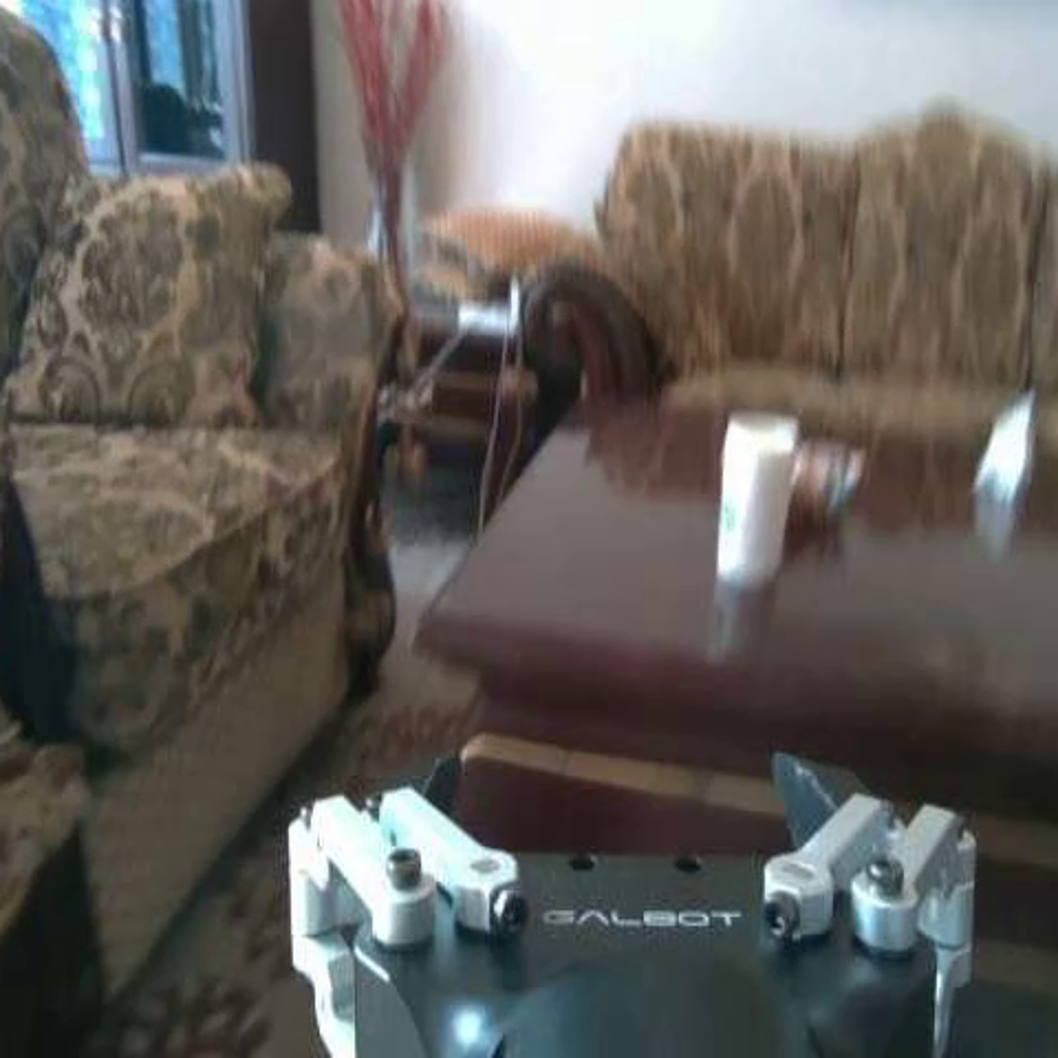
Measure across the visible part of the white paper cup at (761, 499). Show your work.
True span ≈ 6.0 cm
Edges: (720, 497), (789, 501)
Span in pixels = sqrt((789 - 720)^2 + (501 - 497)^2) = 69 px
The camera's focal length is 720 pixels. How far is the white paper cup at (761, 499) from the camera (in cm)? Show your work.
Depth = focal length * true span / span in pixels = 720 * 6.0 / 69 = 62.6 cm
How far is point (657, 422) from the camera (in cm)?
114.2
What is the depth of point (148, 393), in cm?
115.0
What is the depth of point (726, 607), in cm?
60.7
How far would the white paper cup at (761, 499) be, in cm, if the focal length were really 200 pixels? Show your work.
Depth = focal length * true span / span in pixels = 200 * 6.0 / 69 = 17.4 cm
